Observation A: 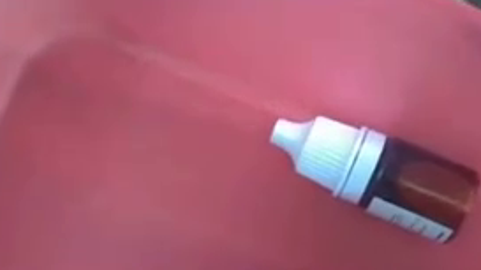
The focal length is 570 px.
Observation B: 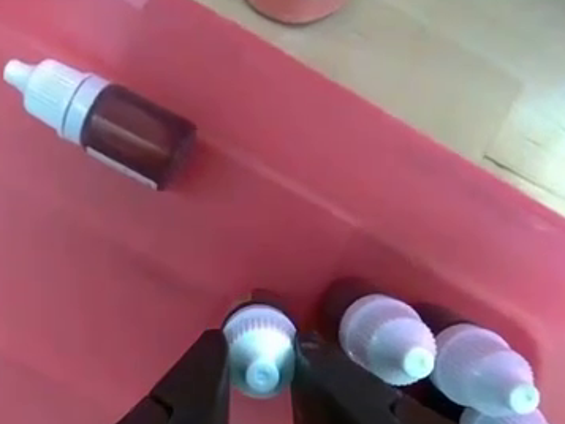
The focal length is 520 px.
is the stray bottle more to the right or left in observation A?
right
